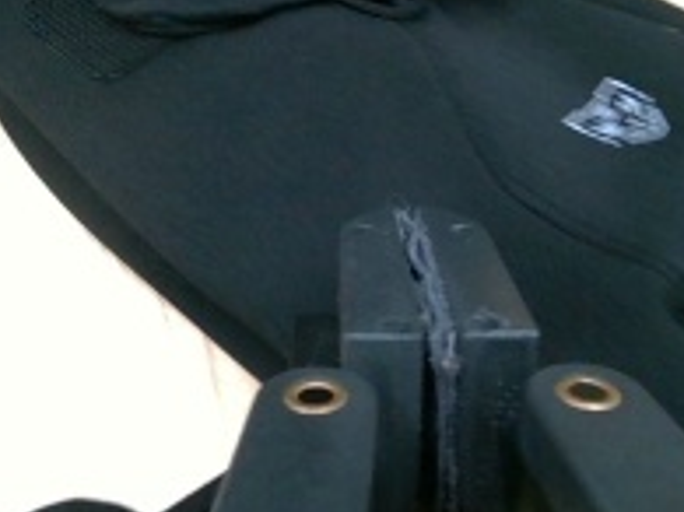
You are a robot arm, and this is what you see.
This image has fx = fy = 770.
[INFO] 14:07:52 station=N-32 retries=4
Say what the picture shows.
A dark gripper with two brass-ringed arms holds the edge of some dark fabric, with more of the dark fabric spread over a pale surface.
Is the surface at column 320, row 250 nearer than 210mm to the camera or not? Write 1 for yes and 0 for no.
1
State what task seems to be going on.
The gripper seems to be handling a piece of dark fabric, perhaps to move or fold it.
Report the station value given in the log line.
N-32
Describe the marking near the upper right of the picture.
a pale, shield-like logo
